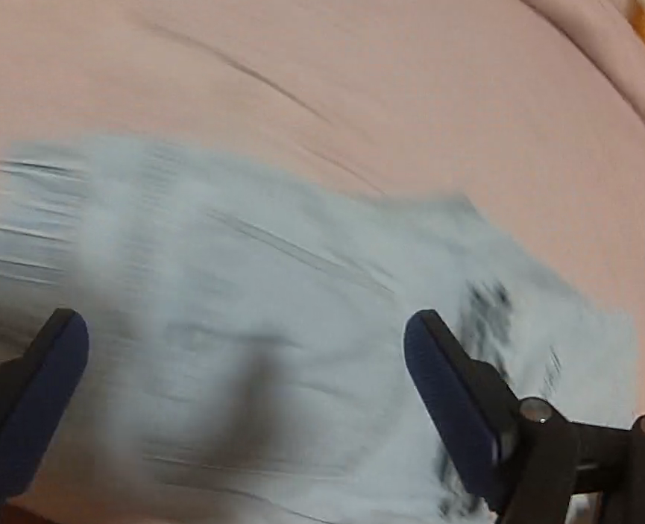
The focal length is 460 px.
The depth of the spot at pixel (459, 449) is 9 centimetres.
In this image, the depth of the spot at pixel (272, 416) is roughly 18 centimetres.
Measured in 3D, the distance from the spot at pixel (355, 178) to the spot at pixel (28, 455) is 23 centimetres.
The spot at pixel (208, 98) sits 24 centimetres from the camera.
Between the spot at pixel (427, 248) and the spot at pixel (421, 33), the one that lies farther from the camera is the spot at pixel (421, 33).
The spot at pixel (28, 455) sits 7 centimetres from the camera.
